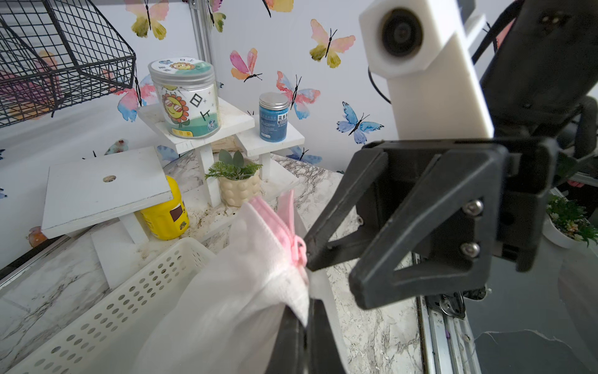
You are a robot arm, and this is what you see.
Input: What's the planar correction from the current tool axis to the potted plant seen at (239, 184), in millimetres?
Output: It's 145 millimetres left and 119 millimetres down in the gripper's frame.
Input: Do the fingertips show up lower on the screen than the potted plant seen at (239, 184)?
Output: Yes.
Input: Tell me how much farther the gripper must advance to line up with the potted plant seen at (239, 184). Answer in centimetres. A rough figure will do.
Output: Still 38 centimetres.
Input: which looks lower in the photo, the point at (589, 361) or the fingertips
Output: The point at (589, 361) is lower in the photo.
